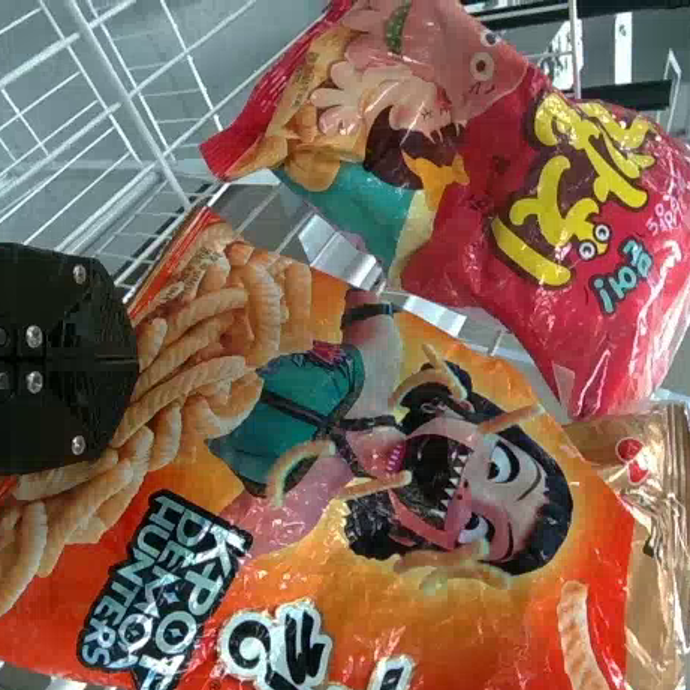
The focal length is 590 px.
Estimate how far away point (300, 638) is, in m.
0.16
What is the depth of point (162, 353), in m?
0.20
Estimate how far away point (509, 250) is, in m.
0.22
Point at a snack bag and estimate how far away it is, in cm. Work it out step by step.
Position in the image: (518, 202)
Opposite edges: (412, 292), (551, 86)
Apparent size = √((551 - 412)² + (292 - 86)²) = 249 px
Physical size ≈ 9.6 cm
Depth = focal length × physical size / apparent size = 590 × 9.6 / 249 = 22.7 cm
